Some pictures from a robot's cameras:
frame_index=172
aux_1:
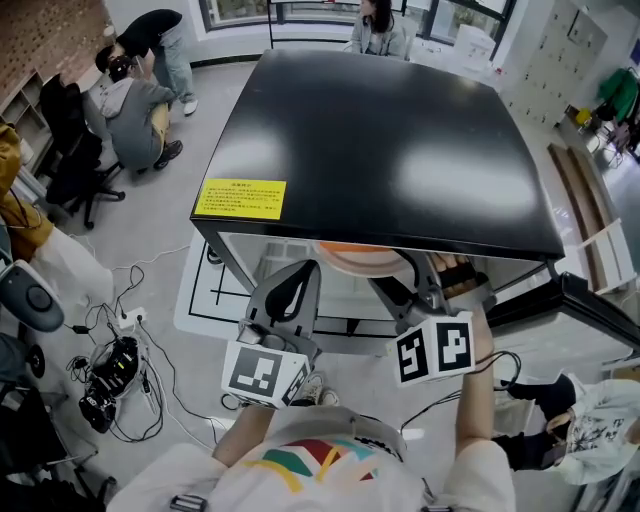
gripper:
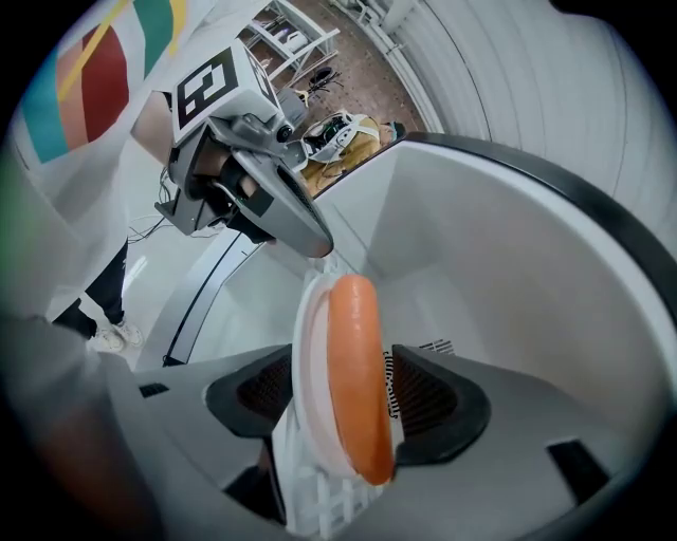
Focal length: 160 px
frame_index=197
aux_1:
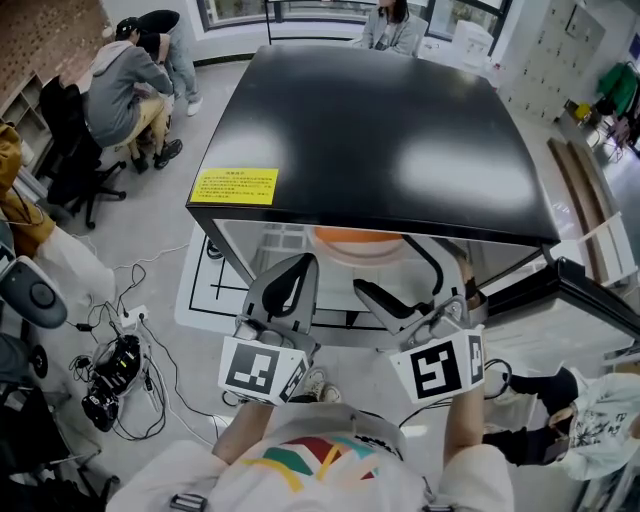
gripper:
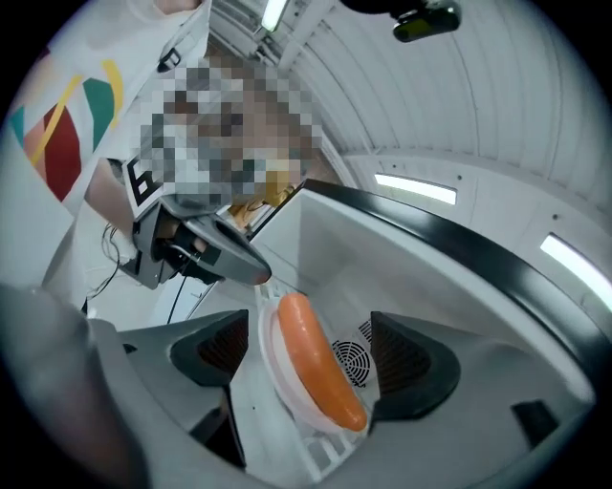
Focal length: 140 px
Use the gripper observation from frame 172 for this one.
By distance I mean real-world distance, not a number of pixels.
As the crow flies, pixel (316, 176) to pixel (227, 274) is 100.2 cm.
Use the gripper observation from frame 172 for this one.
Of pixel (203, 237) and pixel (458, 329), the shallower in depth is pixel (458, 329).
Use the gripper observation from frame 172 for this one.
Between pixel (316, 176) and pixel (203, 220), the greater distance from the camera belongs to pixel (316, 176).
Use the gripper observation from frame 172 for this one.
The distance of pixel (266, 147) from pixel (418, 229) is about 20.5 cm.
